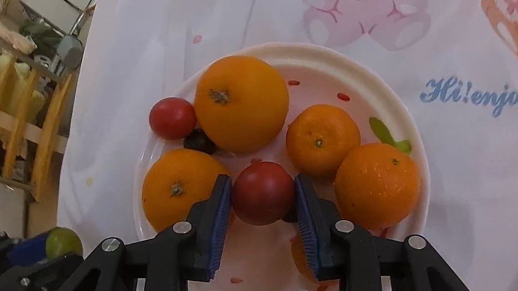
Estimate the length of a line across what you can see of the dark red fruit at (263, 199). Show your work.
Actual size ≈ 3.2 cm
Endpoints: (263, 161), (263, 225)
Size in pixels = 225 - 161 = 64 px
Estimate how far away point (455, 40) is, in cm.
13.4
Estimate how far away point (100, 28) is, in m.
0.268
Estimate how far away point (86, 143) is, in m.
0.200
